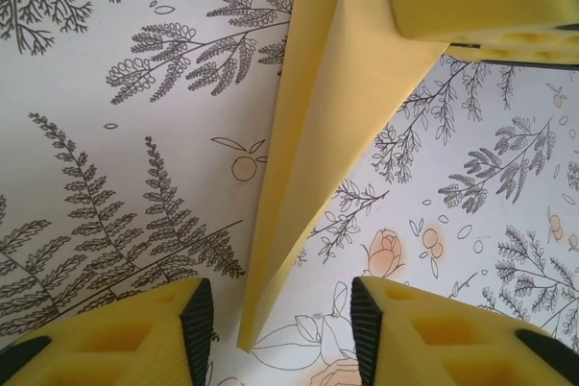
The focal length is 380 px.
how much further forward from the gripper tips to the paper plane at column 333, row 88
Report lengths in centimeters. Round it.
3 cm in the pointing direction.
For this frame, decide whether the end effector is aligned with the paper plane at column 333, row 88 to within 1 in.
no
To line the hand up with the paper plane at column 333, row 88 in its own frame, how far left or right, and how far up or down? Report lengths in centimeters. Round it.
You'd move 1 cm right and 4 cm up.
